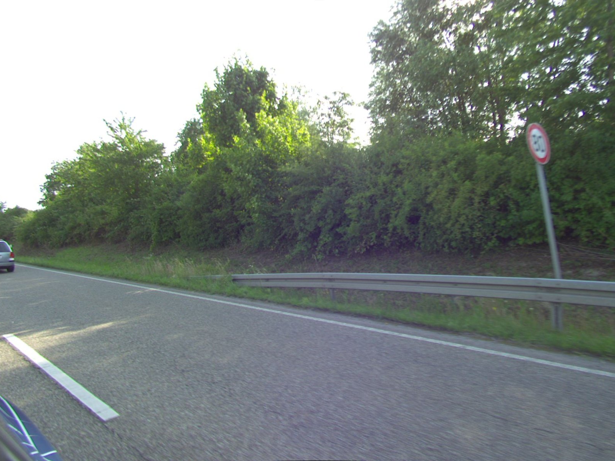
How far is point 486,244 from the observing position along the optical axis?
9.23 metres

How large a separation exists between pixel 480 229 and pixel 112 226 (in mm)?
25285

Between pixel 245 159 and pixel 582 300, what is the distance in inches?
452

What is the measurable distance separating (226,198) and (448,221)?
1059 cm

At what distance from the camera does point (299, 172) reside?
40.5 ft

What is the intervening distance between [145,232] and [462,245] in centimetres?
1802

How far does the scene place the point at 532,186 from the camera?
29.0ft

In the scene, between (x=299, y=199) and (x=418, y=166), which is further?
(x=299, y=199)

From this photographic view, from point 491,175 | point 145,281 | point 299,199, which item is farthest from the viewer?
point 299,199

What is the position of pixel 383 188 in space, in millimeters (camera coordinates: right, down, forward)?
(2124, -1134, 10580)

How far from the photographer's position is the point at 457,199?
9.43 metres

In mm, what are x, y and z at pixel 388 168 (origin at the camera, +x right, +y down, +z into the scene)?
(2511, -1868, 11848)

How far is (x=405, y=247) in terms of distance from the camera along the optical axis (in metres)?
11.5

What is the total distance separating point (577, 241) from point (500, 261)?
187 cm

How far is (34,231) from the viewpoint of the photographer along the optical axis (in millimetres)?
35682

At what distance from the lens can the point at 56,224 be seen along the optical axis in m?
33.5

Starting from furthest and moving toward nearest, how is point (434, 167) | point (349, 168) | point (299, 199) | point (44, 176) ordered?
1. point (44, 176)
2. point (299, 199)
3. point (349, 168)
4. point (434, 167)

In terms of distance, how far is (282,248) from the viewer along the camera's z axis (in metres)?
14.7

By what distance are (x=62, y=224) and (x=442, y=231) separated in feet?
104

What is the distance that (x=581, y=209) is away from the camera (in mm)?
8344

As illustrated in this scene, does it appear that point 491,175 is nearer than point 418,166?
Yes

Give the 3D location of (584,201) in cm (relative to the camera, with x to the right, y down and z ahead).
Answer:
(613, -62, 825)

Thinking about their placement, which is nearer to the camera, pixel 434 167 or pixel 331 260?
pixel 434 167
